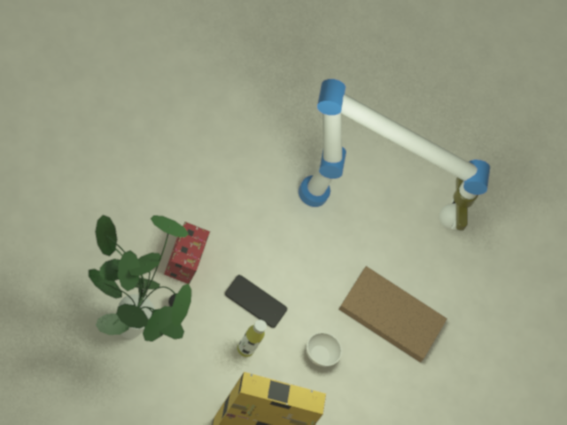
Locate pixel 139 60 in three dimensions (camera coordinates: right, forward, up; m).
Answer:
(-0.380, 5.633, 0.401)

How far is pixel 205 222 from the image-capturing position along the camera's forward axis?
17.895 ft

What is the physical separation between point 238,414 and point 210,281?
46.5cm

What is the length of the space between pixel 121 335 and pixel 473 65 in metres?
1.369

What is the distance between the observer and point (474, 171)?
5366 mm

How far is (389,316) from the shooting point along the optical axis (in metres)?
5.448

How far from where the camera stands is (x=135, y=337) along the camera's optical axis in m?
5.239

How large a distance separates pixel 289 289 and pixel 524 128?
902mm

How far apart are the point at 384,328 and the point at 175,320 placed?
0.720m

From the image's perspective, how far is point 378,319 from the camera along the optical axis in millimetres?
5436

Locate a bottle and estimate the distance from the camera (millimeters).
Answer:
(252,338), 5221 millimeters

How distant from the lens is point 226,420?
506.8 centimetres

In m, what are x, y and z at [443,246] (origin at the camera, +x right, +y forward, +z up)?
(0.421, 5.628, -0.090)

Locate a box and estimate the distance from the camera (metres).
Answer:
(187, 253), 5.306 metres

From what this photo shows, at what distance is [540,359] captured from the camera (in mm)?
5547

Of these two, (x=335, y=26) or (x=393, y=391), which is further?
(x=335, y=26)

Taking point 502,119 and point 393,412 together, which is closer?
point 393,412

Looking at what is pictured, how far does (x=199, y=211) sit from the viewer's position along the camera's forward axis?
5466 millimetres
